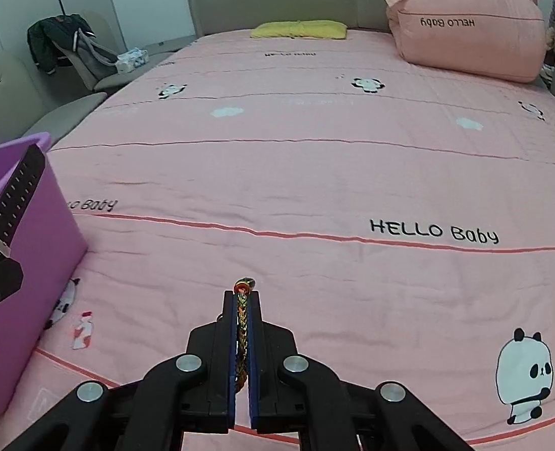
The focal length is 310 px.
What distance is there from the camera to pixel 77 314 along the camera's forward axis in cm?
31.8

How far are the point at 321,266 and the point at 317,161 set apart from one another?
222mm

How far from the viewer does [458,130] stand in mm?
587

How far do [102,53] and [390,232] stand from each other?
1.616 metres

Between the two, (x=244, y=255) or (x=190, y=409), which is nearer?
(x=190, y=409)

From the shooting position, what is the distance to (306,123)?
62.4 centimetres

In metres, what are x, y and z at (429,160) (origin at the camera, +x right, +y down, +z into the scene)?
(0.276, -0.116, 0.503)

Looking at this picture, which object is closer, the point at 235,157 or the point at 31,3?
the point at 235,157

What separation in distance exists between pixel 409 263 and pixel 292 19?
1593mm

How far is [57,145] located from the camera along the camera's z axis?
72.3 centimetres

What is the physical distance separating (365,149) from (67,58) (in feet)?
5.210

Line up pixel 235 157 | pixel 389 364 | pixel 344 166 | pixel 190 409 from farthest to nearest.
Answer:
pixel 235 157, pixel 344 166, pixel 389 364, pixel 190 409

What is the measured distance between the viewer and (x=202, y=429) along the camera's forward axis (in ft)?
0.215

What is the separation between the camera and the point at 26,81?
999 millimetres

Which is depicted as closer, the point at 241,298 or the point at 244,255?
the point at 241,298

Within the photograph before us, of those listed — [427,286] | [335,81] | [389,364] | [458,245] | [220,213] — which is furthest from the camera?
[335,81]

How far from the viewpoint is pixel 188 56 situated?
1.197 m

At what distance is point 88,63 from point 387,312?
5.565ft

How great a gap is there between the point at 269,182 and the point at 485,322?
1.209ft

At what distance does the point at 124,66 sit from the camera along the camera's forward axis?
1253 millimetres

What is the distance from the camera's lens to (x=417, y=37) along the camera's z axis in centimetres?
83.7

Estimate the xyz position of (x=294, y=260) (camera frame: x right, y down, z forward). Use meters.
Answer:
(0.020, 0.041, 0.368)

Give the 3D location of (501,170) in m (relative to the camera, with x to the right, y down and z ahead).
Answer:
(0.436, -0.105, 0.476)
